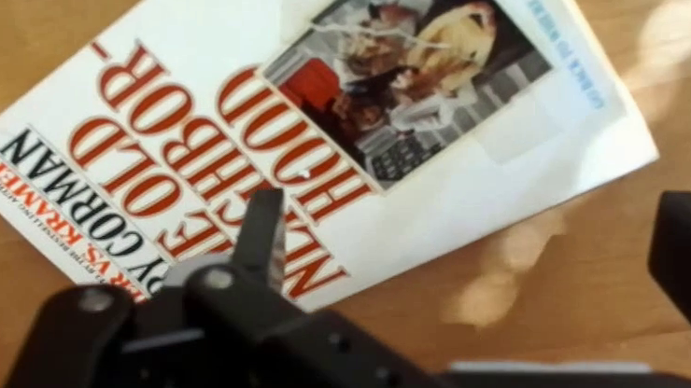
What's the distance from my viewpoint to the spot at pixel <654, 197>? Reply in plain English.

The spot at pixel <654, 197> lies at roughly 196 mm from the camera.

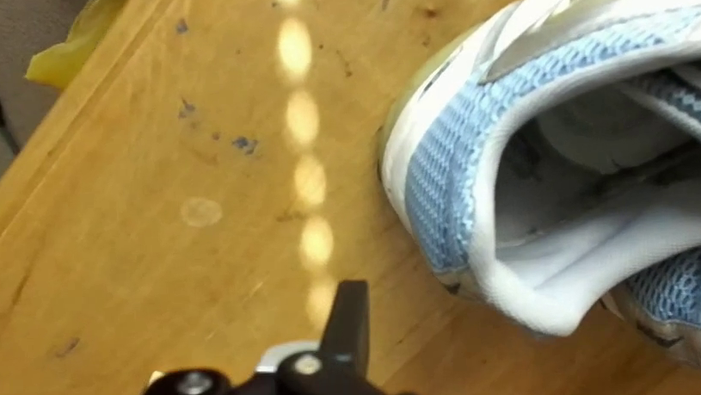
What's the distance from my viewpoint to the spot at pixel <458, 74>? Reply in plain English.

The spot at pixel <458, 74> lies at roughly 231 mm from the camera.

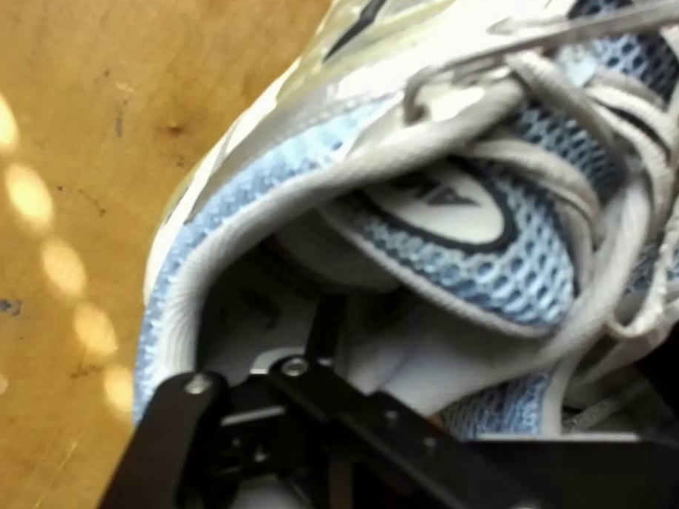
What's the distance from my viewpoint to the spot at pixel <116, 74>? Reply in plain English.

The spot at pixel <116, 74> lies at roughly 189 mm from the camera.

